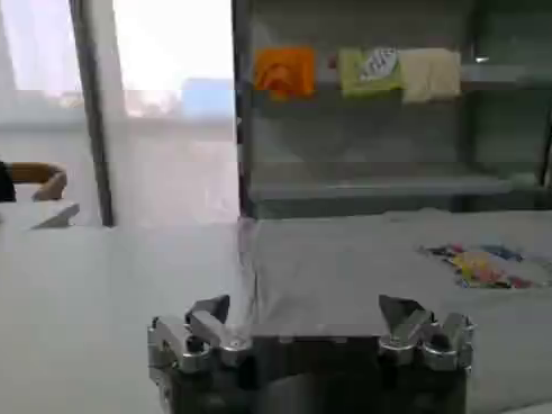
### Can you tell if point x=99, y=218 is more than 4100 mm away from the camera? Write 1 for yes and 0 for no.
0

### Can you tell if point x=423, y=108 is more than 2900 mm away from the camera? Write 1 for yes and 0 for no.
0

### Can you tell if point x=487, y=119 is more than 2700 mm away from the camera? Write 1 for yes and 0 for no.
0

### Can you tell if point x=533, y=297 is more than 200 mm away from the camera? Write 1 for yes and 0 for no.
1

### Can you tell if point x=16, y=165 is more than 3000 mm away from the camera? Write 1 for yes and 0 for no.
0

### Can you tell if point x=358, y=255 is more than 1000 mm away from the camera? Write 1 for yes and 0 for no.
0

